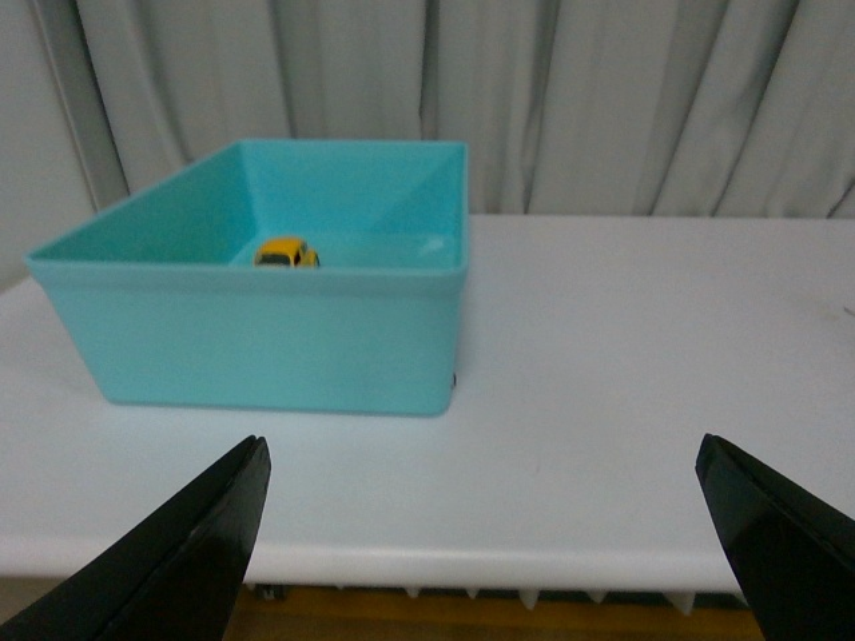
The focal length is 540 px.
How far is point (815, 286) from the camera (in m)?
0.539
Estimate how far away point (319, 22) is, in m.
0.543
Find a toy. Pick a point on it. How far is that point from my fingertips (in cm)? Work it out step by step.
Where the fingertips would meet: at (473, 440), depth ≈ 10.2 cm
Toy: at (286, 250), depth ≈ 49.6 cm
Ahead = object depth − fingertip depth = 49.6 − 10.2 = 39.4 cm
Right of the fingertips ≈ -14.0 cm
Down from the fingertips ≈ -9.4 cm
Distance = √(ahead² + right² + down²) = √(39.4² + (-14.0)² + (-9.4)²) = 42.9 cm
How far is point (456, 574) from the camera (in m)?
0.275
